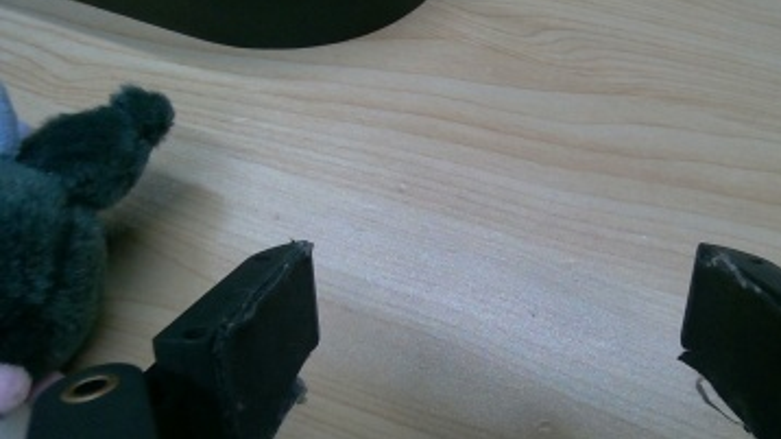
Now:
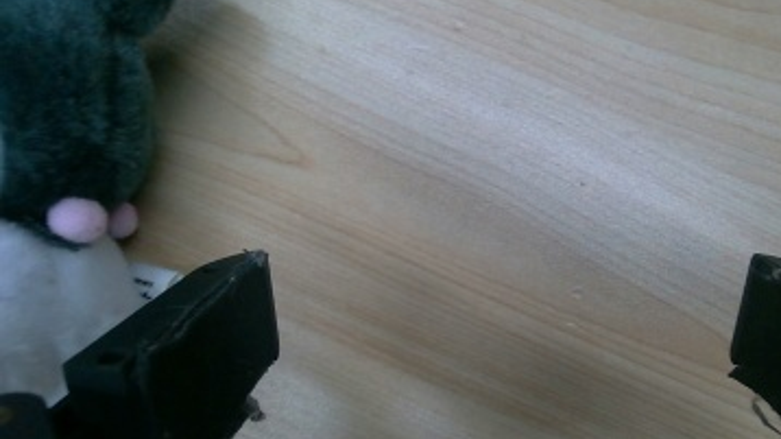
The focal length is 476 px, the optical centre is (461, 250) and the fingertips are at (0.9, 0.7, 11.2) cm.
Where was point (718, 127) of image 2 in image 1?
[648, 253]
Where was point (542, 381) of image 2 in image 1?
out of view
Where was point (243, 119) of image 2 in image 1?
[196, 281]
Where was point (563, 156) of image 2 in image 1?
[511, 290]
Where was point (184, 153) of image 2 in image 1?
[130, 319]
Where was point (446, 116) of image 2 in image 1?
[395, 265]
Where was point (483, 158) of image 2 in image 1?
[433, 299]
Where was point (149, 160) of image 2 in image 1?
[91, 325]
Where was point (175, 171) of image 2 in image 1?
[118, 337]
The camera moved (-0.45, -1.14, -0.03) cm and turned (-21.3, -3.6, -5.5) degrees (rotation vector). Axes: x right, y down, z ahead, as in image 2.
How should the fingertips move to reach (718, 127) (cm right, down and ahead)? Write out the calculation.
Same point in image 1: (648, 253)
Lens distortion: small
Corrected for the turn = (648, 253) rotated by (21.3, 3.6, 5.5) degrees = (705, 88)
Parallax in y = 88 − 127 = -39 px
Pixels from centre = 88 − 250 = -162 px
Depth = (focal length × move down − pixels from centre × move ahead) / parallax = (476 × (-1.14) − (-162) × (-0.03)) / (-39) = (-542.64 − 4.86) / (-39) = -547.5 / (-39) = 14.0 cm
Right of the camera = (x − centre x) × depth / focal length = (718 − 461) × 14.0 / 476 = 7.6 cm
Down from the camera = (y − centre y) × depth / focal length = (127 − 250) × 14.0 / 476 = -3.6 cm
Offset = (right, down, depth) − fingertips = (7.6, -3.6, 14.0) − (0.9, 0.7, 11.2) = (6.7, -4.3, 2.8) cm
Between the fingers? no
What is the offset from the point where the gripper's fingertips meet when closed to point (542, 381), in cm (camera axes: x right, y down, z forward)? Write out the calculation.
Same point in image 1: out of view, so can't triangulate
Estimated depth ≈ 13.1 cm
Right of the camera = (x − centre x) × depth / focal length = (542 − 461) × 13.1 / 476 = 2.2 cm
Down from the camera = (y − centre y) × depth / focal length = (381 − 250) × 13.1 / 476 = 3.6 cm
Offset = (right, down, depth) − fingertips = (2.2, 3.6, 13.1) − (0.9, 0.7, 11.2) = (1.3, 2.9, 1.9) cm
Between the fingers? no
